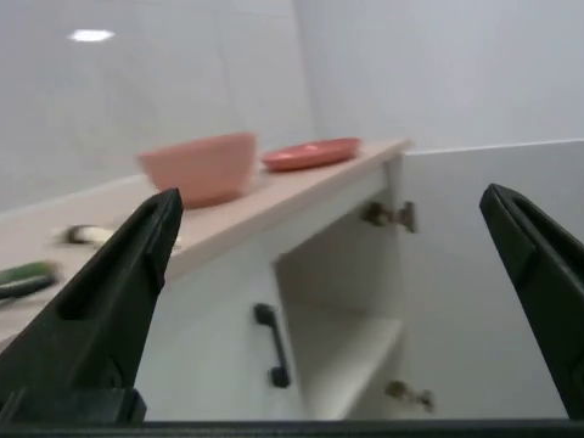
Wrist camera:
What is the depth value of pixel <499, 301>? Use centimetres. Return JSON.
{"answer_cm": 72.1}
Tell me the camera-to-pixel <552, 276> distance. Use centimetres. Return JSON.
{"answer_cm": 9.0}
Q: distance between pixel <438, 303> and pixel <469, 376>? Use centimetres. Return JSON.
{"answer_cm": 17.2}
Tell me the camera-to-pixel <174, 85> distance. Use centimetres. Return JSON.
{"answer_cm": 105.6}
